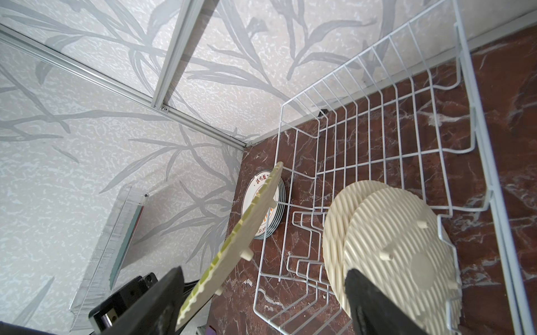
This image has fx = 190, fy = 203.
What's the spacing between the jaw tips and the ribbed cream plate at (x=396, y=249) in centimeters? Reply in plain English.
The Euclidean distance from the gripper fingertips to the ribbed cream plate at (x=396, y=249) is 19.1 cm.
